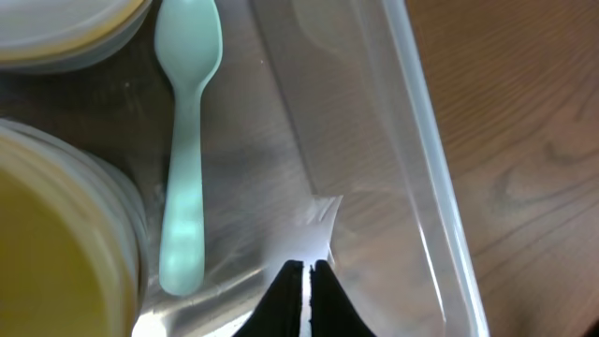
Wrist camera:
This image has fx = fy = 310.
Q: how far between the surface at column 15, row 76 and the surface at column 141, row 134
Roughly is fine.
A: My estimate is 55 mm.
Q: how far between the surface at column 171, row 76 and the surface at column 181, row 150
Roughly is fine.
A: My estimate is 37 mm.
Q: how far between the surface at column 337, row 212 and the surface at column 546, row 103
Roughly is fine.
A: My estimate is 230 mm.
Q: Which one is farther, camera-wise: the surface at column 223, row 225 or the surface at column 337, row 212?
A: The surface at column 337, row 212, it's more distant.
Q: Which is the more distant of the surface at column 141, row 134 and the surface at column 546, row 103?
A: The surface at column 546, row 103 lies farther out.
